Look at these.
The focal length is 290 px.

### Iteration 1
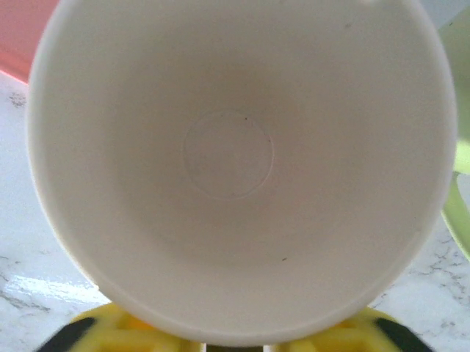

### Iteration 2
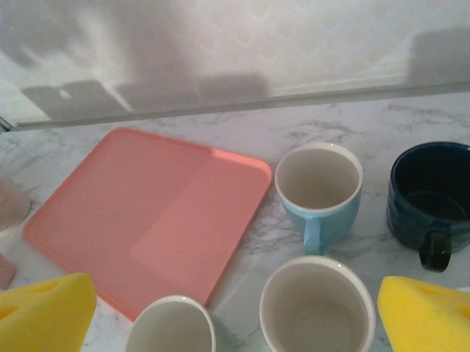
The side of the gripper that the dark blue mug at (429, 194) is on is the right.
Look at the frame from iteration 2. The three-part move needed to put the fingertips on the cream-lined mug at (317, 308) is 8 cm to the right, 17 cm down and 14 cm forward.
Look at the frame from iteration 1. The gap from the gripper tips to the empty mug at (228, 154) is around 7 cm.
